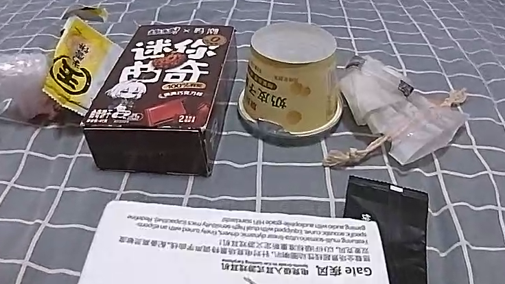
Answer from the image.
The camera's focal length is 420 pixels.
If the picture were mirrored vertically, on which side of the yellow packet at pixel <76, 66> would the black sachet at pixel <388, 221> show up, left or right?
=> right
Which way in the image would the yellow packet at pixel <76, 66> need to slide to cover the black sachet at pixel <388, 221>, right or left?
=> right
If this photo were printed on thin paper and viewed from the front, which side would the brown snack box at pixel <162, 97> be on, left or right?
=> left
